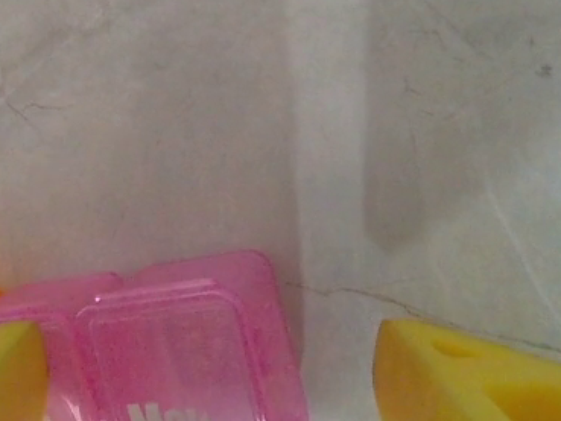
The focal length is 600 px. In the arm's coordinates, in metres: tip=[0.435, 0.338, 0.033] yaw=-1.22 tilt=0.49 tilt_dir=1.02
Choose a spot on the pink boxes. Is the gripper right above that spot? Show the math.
Pink boxes: at (177, 370)
Spot straight below the gripper: (207, 353)
Error right in the picture ≈ -0.002 m
Error up in the picture ≈ 0.001 m
Picture right, in the arm's axes = (cos(yaw), sin(yaw)) = (cos(-1.22), sin(-1.22)) = (0.344, -0.939)
Picture up, in the arm's axes = (-sin(yaw), cos(yaw)) = (0.939, 0.344)
Move = error right · picture right + error up · picture up = -0.002 · (0.344, -0.939) + 0.001 · (0.939, 0.344) = (0.000, 0.002) m
Target = tip + move = (0.435, 0.338) + (0.000, 0.002) = (0.435, 0.340) m
Length of the move = √(0.000² + 0.002²) = 0.002 m
Lined up (within 0.02 m)? 0.002 < 0.02, so yes
